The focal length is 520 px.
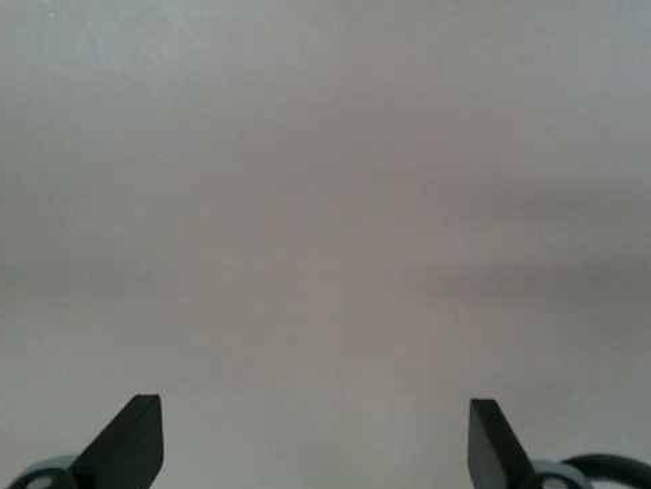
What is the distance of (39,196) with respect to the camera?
1.904 feet

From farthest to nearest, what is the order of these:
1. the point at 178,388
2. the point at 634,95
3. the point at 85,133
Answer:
the point at 178,388
the point at 85,133
the point at 634,95

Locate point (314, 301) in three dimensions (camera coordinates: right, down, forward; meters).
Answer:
(-0.012, 0.064, 0.596)

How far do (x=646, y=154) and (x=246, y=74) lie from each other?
1.375ft

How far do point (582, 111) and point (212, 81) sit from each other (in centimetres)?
37.6

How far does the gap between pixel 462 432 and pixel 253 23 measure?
1.711 ft

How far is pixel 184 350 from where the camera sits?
24.69 inches

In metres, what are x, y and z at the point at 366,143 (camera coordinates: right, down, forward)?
(0.043, -0.104, 0.535)

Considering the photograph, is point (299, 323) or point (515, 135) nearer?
point (515, 135)

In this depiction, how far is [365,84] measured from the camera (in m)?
0.517

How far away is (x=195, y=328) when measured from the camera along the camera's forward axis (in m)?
0.617

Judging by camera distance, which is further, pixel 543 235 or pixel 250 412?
pixel 250 412

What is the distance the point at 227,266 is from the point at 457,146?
28.1 cm

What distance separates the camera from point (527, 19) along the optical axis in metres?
0.486

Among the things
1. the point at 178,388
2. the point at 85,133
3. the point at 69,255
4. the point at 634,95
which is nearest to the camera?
the point at 634,95

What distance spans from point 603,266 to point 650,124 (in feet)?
0.516

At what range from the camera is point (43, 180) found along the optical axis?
0.574 m

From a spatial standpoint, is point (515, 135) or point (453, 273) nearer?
point (515, 135)

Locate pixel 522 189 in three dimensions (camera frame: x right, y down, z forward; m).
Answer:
(0.207, -0.058, 0.538)

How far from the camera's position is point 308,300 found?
0.596 meters

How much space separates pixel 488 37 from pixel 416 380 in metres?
0.387

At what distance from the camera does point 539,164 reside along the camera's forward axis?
0.528 meters

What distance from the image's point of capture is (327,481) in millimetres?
673
